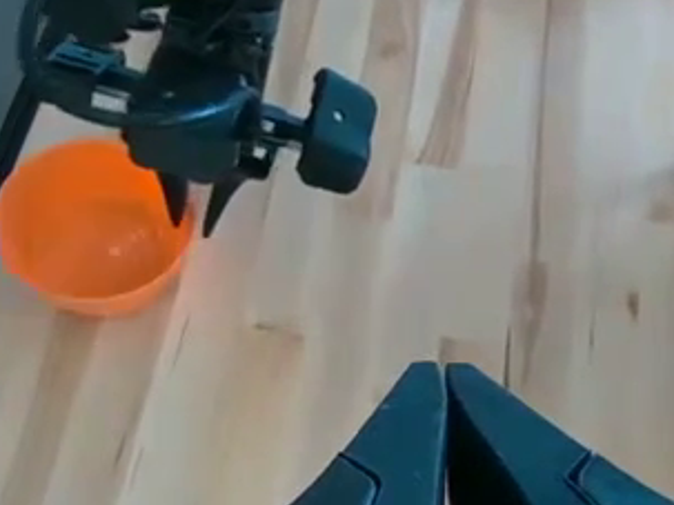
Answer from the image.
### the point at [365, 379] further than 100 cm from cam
nope

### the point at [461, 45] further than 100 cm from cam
nope

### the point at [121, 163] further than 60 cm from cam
nope

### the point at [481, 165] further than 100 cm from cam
nope

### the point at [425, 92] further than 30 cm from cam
yep

